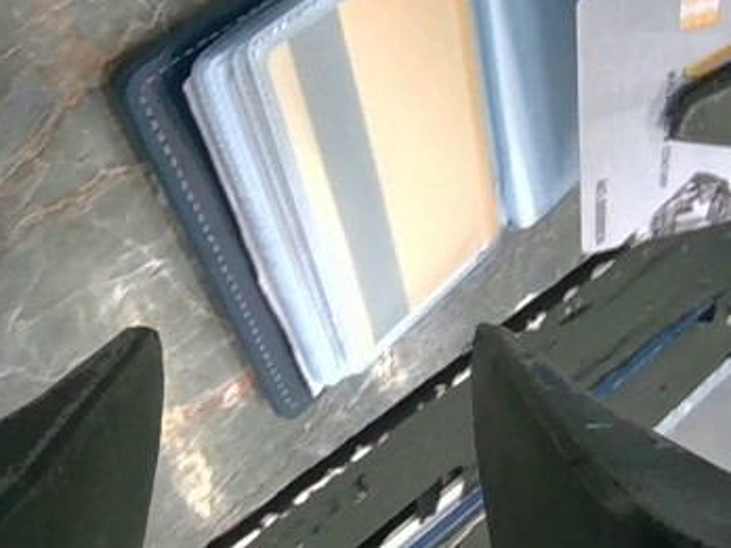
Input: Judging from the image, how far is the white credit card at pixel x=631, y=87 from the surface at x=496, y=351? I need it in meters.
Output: About 0.095 m.
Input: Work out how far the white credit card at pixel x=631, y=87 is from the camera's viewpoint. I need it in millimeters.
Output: About 201 mm.
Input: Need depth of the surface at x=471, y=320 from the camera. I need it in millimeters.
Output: About 272 mm.
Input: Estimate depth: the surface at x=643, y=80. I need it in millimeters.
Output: About 200 mm.
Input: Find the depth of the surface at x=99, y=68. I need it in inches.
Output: About 6.2 in.
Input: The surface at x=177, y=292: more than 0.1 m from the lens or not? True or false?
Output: True.
